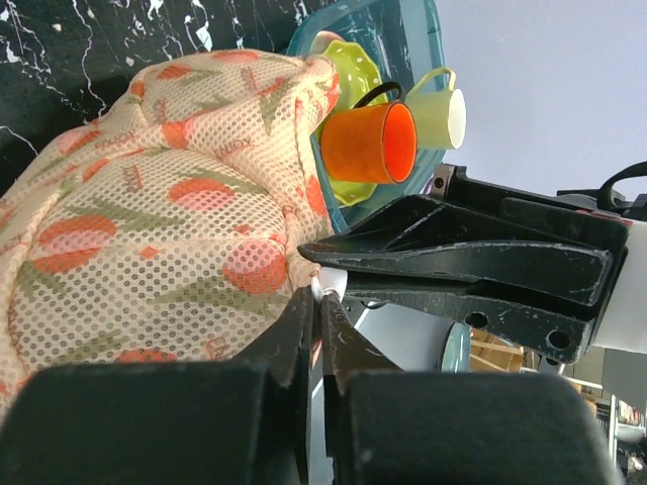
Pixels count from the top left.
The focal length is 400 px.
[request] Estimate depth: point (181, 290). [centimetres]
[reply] 14.5
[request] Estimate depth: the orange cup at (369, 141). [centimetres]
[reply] 41.5
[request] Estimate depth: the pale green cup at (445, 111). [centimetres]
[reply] 53.3
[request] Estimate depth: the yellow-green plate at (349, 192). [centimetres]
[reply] 50.6
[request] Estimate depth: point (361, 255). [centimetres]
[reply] 16.7
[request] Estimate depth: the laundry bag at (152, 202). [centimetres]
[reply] 15.4
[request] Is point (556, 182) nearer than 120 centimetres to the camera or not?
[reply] Yes.
